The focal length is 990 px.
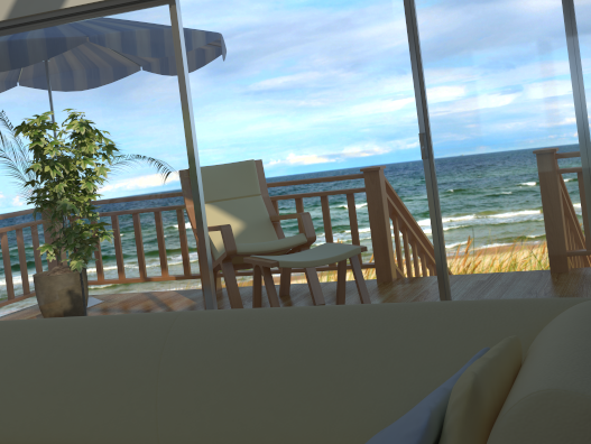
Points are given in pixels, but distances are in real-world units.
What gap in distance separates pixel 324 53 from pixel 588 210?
7243mm

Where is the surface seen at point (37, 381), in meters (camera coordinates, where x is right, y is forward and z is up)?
(-0.76, 2.92, -0.47)

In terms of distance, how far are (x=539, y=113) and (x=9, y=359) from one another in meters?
2.82

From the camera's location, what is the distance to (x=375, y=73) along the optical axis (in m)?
11.6

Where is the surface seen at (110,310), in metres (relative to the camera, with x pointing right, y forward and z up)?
(-1.08, 5.78, -0.51)

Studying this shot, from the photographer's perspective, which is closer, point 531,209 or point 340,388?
point 340,388

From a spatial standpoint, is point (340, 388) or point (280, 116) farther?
point (280, 116)

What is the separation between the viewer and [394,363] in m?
2.55

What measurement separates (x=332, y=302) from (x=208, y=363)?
12.9 ft

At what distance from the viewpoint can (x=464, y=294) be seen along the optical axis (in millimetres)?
4982

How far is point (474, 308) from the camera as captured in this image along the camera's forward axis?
102 inches

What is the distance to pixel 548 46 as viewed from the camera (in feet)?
15.4

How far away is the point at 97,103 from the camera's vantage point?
5638 millimetres

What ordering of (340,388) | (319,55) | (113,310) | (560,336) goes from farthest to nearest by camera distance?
(319,55) > (113,310) > (340,388) > (560,336)

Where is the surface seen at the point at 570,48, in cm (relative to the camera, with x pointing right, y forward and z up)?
(127, 465, 81)

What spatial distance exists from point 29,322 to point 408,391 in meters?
1.27

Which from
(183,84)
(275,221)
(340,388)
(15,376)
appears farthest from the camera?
(275,221)

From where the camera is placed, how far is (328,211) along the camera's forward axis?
24.0ft

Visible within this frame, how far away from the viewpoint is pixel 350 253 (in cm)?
588

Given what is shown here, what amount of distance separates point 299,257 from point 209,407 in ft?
10.8

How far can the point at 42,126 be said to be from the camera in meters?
4.69

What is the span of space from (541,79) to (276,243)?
231 centimetres

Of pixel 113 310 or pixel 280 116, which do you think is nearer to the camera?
pixel 113 310
